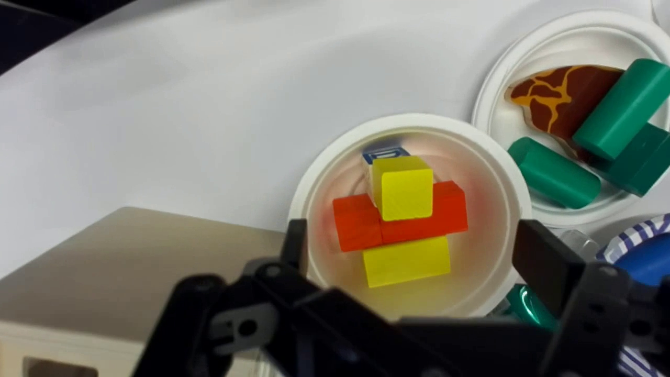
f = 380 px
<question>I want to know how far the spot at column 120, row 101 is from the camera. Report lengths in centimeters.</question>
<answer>27.6 cm</answer>
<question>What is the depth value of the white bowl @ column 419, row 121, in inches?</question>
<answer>8.7 in</answer>
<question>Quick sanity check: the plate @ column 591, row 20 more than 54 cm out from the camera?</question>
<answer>nope</answer>
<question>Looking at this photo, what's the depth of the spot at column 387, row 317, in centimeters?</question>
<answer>27.3 cm</answer>
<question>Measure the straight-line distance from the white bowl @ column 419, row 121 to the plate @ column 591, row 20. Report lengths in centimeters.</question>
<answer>14.0 cm</answer>
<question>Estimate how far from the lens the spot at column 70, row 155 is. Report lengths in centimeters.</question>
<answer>28.6 cm</answer>
